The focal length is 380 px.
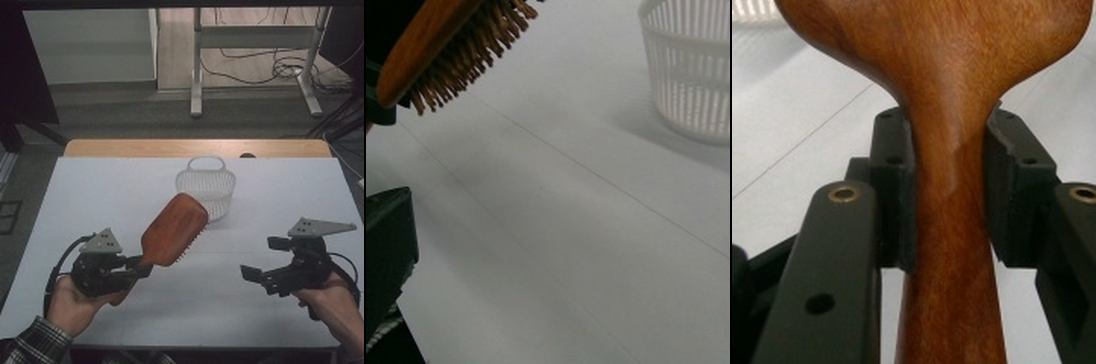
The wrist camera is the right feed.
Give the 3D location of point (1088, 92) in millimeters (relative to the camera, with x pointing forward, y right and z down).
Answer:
(302, 143, -74)

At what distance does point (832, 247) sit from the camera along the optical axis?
0.07m

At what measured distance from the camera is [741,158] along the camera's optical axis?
0.23 meters

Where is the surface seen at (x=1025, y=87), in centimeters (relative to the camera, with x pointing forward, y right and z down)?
(29.2, 8.9, -7.5)

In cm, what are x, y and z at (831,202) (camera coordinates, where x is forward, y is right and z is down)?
(7.7, -1.7, 0.4)

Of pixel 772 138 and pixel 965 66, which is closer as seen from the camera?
pixel 965 66

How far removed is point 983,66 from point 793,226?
6.21 inches

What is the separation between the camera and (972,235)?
0.299 feet

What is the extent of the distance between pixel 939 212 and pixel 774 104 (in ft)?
0.63

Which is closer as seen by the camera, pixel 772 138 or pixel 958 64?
pixel 958 64

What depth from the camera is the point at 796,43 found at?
273 mm

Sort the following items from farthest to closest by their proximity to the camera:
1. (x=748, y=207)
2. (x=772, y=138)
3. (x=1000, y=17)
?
1. (x=772, y=138)
2. (x=748, y=207)
3. (x=1000, y=17)

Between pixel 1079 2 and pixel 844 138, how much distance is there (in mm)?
178

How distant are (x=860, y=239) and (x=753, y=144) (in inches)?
7.47

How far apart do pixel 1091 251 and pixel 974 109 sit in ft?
0.14

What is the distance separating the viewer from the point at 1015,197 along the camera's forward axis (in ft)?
0.26

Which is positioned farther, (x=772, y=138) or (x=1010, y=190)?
(x=772, y=138)

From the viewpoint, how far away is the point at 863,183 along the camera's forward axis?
83 millimetres

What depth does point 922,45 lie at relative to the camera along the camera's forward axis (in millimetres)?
86

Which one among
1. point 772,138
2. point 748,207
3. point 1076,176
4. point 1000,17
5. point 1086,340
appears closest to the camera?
point 1086,340

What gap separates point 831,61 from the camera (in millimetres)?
271

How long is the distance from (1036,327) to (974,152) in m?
0.15

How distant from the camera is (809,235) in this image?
0.221 feet
